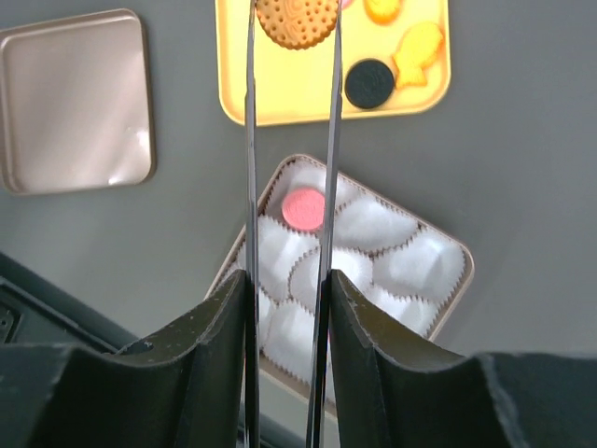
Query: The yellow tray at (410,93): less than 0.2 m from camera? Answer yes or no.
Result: no
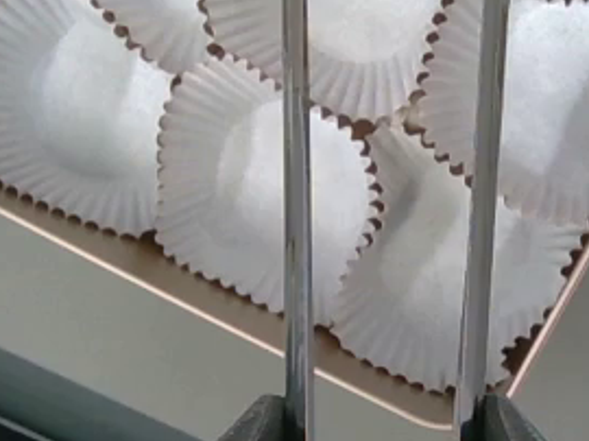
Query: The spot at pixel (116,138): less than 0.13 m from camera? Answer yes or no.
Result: no
